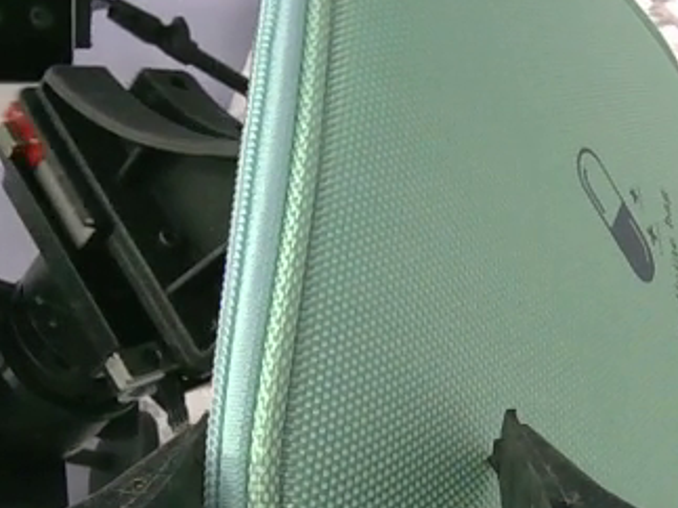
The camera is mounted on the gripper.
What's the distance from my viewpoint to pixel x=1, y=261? 80.7 cm.
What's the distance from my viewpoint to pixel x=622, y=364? 19.8 cm.
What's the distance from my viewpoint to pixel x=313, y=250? 13.6 cm.
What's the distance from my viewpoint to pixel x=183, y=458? 12.4 cm.
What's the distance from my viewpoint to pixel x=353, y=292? 13.8 cm.
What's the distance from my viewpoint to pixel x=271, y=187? 13.8 cm.
